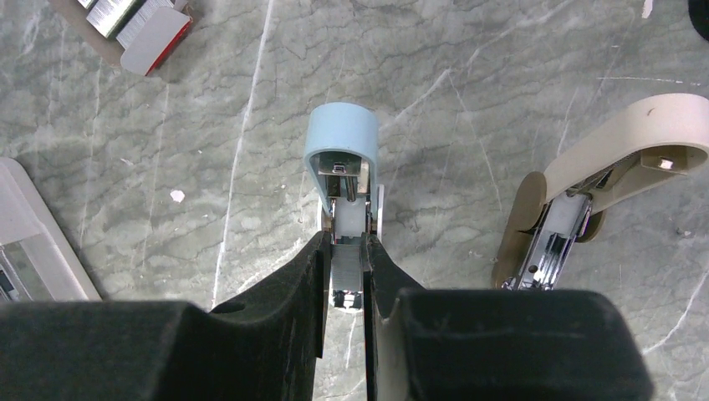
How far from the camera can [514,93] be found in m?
0.16

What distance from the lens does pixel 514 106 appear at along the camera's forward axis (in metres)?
0.16

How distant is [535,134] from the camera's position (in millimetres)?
163

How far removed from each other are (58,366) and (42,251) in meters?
0.20

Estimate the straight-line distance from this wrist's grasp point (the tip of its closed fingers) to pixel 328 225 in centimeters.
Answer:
1.1

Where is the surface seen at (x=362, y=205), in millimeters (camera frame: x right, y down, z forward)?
(1, 3, 145)

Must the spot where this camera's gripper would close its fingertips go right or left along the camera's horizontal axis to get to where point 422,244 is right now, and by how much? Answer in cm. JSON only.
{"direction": "right", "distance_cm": 3.6}

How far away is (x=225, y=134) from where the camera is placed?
17.4 centimetres

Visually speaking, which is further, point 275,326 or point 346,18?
point 346,18

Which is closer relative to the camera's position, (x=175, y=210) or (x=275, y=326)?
(x=275, y=326)

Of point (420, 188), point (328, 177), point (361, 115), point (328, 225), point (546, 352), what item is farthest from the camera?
point (420, 188)

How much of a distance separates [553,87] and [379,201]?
0.305 feet

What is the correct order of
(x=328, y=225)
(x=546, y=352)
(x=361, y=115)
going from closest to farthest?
(x=546, y=352) < (x=361, y=115) < (x=328, y=225)

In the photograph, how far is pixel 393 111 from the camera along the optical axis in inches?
6.51

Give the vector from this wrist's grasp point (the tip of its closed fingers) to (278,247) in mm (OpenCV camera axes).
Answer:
(-36, 6, 35)

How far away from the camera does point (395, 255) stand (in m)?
0.18

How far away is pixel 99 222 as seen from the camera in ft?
0.62

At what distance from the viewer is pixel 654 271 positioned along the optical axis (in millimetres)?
172

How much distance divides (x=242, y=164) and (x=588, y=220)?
15.5cm

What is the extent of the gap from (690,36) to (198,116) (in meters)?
0.22

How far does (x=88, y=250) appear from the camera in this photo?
7.61 inches

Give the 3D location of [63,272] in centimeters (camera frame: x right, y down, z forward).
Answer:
(-15.4, 3.8, 18.6)

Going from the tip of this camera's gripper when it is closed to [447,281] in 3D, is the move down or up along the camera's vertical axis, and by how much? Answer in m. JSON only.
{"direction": "down", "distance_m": 0.023}

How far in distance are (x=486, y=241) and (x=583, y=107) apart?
0.241ft

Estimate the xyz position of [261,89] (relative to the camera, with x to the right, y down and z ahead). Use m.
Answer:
(-0.046, -0.051, 0.168)

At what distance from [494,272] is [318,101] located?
0.386ft

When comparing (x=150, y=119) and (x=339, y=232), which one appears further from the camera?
(x=150, y=119)
